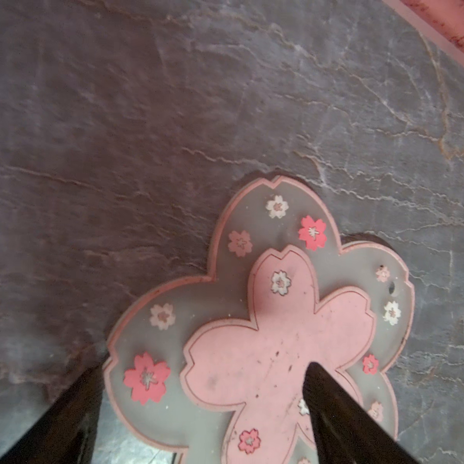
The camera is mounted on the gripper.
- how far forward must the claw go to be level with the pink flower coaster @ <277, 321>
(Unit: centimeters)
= 2.7
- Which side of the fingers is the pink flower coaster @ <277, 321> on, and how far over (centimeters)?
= right: 3.5
